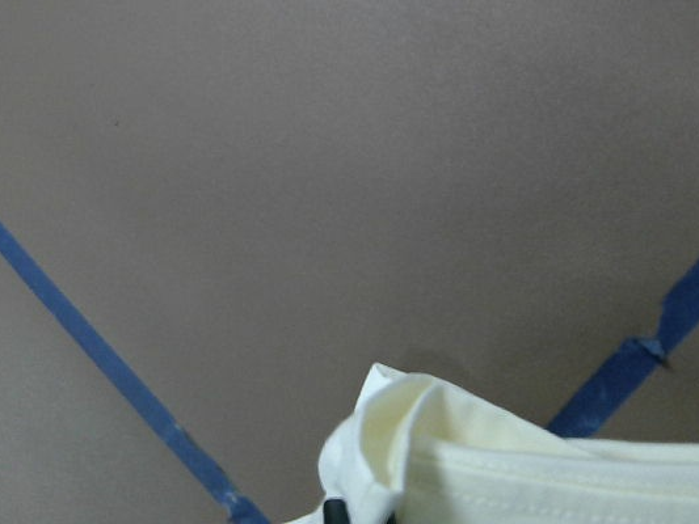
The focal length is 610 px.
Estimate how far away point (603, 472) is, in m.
0.148
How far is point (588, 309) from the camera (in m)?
0.168
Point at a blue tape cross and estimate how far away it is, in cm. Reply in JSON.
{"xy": [53, 295], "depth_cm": 25.0}
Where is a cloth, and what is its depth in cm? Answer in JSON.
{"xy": [429, 452], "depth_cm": 15.8}
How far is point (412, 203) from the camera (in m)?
0.190
